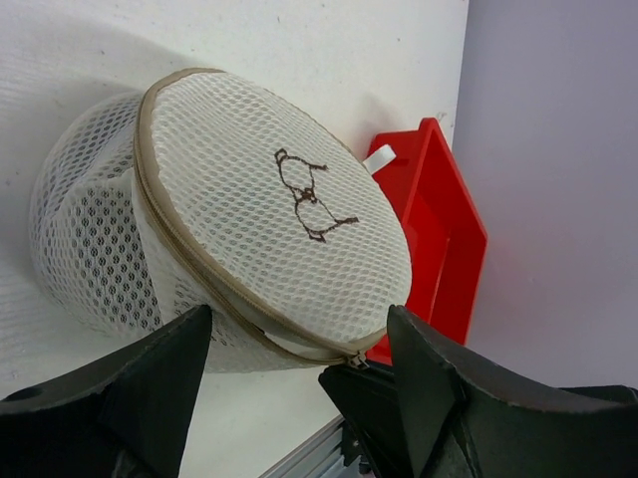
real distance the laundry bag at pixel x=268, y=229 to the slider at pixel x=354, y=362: 0.068 meters
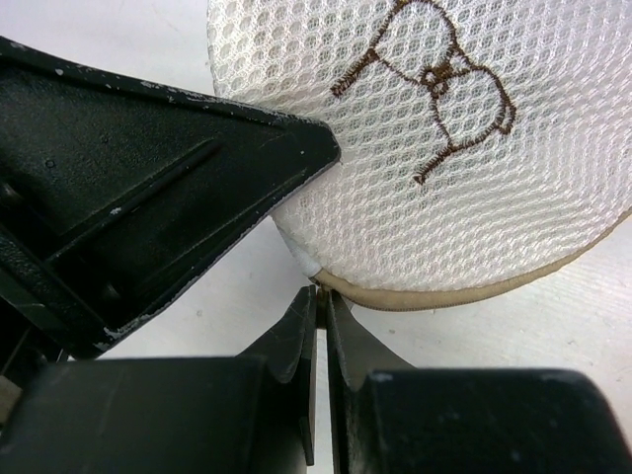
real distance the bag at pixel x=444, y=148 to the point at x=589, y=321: 0.163 meters
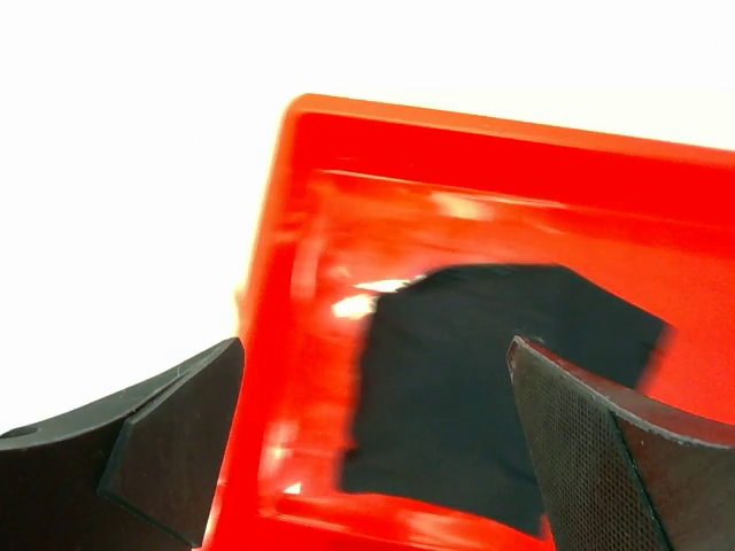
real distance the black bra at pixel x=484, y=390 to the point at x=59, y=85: 0.410 meters
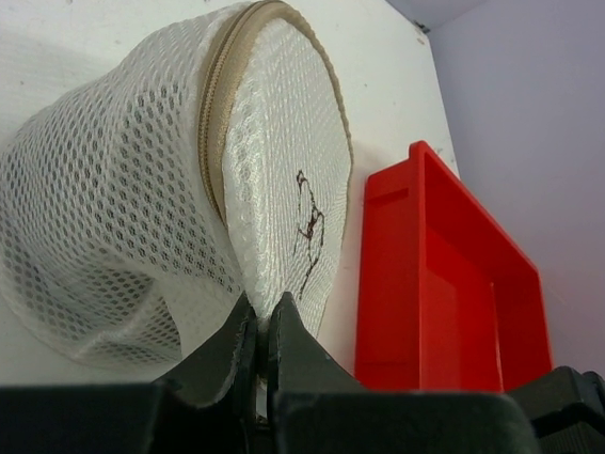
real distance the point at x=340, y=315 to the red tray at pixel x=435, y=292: 0.214 meters
